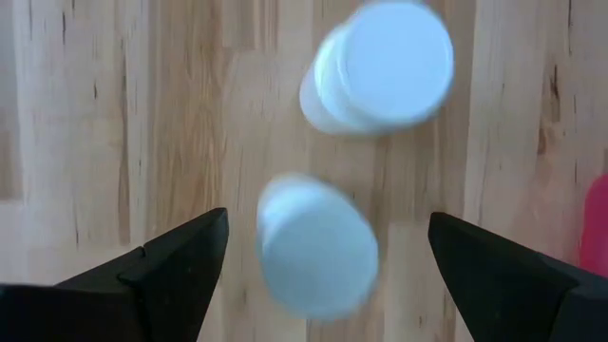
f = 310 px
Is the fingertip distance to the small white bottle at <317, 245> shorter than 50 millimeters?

yes

